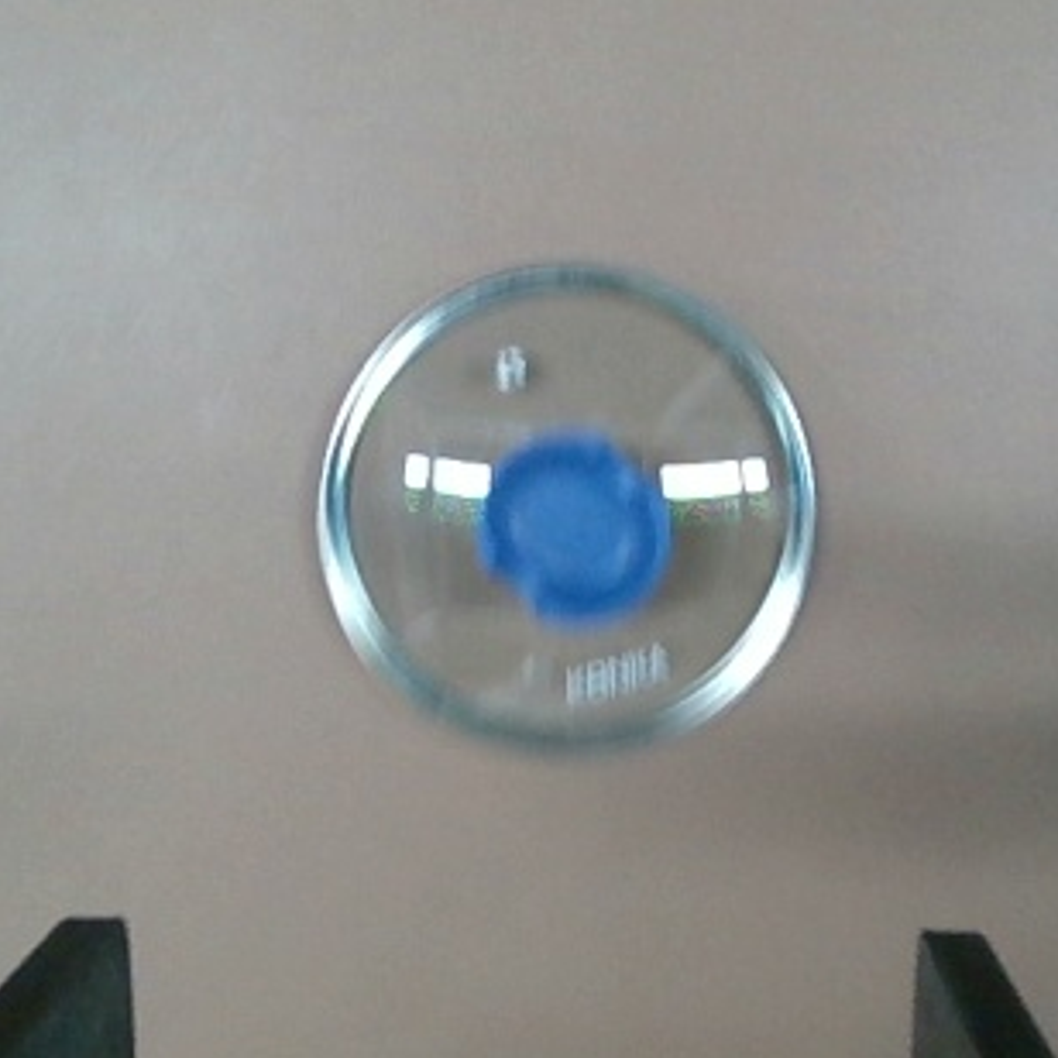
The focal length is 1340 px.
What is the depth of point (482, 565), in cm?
47.2
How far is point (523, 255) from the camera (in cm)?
46.5
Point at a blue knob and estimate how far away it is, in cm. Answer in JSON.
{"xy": [571, 530], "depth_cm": 43.1}
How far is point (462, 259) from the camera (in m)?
0.46
